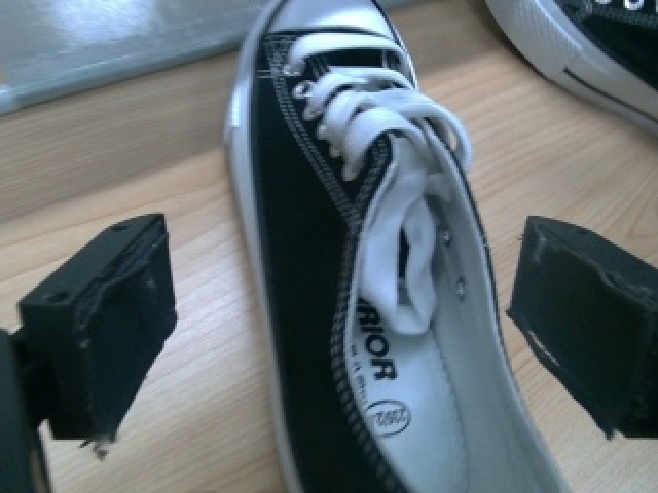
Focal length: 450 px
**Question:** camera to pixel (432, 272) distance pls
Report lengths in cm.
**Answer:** About 15.7 cm

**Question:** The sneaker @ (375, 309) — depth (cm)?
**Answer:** About 15.4 cm

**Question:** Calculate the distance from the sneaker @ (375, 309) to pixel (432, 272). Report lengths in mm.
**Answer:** About 24 mm

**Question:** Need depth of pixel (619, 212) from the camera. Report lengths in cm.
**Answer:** About 25.0 cm

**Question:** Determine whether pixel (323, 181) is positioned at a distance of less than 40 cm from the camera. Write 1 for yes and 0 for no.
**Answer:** 1

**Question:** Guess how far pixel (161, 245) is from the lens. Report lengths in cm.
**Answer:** About 9.2 cm

